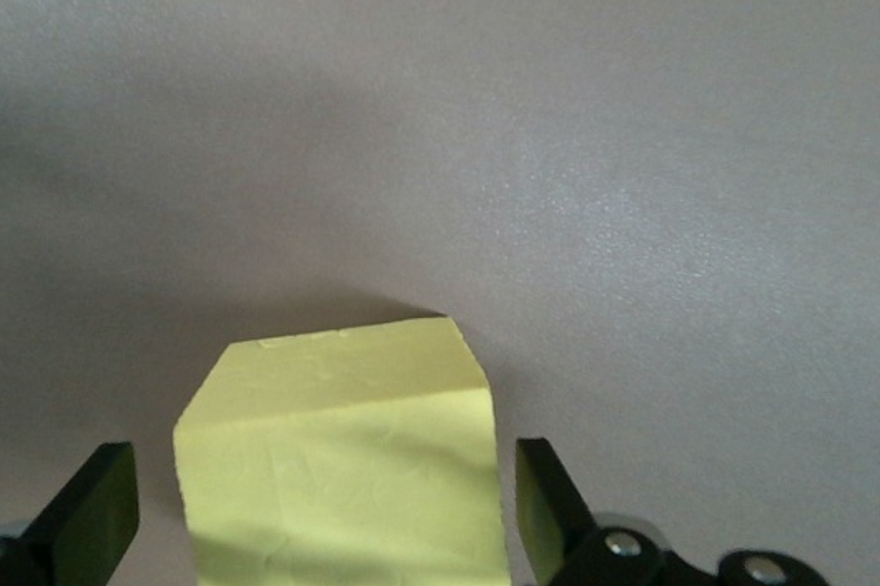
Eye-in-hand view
Please report the left/right offset of the yellow block from the gripper. Tell me briefly. Roughly 0.4 cm to the right for the yellow block.
